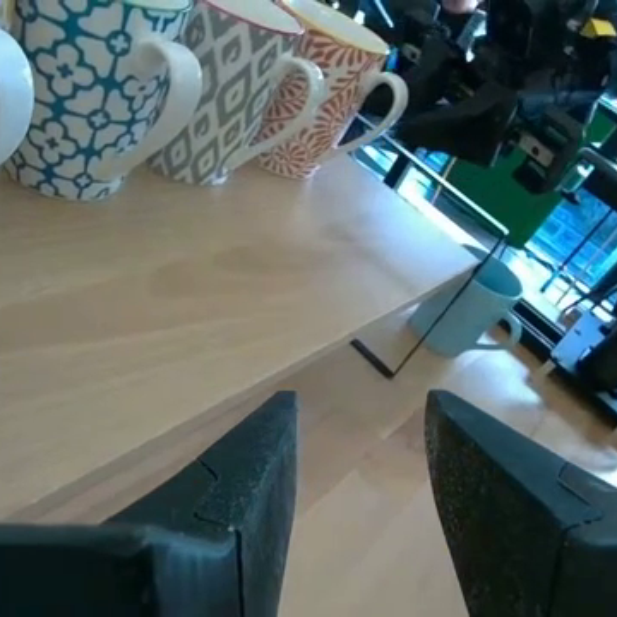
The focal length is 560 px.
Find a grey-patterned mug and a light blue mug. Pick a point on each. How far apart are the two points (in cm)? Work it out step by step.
Grey-patterned mug: pixel (240, 35), depth ≈ 28.4 cm
Light blue mug: pixel (484, 305), depth ≈ 55.4 cm
Gap in the image plane ≈ 25.0 cm
Depth gap = 55.4 - 28.4 = 27.0 cm
Straight-line distance = sqrt(gap in the image plane^2 + depth gap^2) = sqrt(25.0^2 + 27.0^2) = 36.8 cm
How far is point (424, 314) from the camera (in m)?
0.599
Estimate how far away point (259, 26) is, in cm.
28.4
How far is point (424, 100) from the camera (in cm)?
41.4
